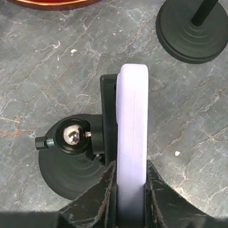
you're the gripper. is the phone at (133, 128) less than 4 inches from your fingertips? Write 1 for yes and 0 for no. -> 1
